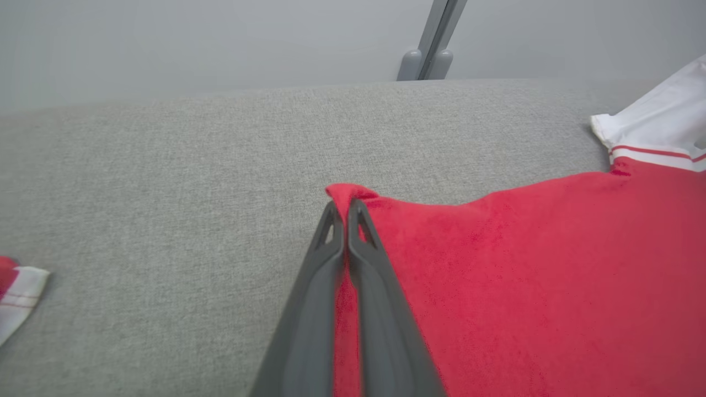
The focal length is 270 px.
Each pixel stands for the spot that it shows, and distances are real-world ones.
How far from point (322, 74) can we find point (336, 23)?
0.322ft

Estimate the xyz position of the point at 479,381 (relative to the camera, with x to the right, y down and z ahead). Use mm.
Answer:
(61, 90, 124)

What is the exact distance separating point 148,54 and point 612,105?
66.0cm

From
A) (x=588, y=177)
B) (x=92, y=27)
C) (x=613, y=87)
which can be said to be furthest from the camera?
(x=92, y=27)

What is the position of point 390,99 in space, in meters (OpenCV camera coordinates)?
(0.037, -0.087, 0.250)

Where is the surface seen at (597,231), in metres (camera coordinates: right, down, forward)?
(0.171, 0.027, 0.180)

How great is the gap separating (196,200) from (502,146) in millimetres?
233

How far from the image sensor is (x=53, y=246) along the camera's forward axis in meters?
0.14

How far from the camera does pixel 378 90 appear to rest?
0.26 metres

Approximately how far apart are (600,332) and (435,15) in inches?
20.21

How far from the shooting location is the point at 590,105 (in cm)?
27.8

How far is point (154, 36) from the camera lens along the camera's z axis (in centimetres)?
41.1

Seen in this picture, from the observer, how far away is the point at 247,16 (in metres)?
0.41

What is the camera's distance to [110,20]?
1.238 feet

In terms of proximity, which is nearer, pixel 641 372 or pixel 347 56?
pixel 641 372

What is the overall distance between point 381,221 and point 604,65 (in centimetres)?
83.4

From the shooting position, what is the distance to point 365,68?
532 mm

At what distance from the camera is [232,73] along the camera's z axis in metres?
0.49

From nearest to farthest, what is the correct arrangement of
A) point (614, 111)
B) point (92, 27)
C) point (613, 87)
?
point (614, 111), point (613, 87), point (92, 27)

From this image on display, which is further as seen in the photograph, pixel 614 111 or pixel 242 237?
pixel 614 111

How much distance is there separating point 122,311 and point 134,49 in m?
0.48

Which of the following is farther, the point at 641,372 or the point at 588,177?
the point at 588,177

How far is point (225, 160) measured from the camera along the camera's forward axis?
190mm
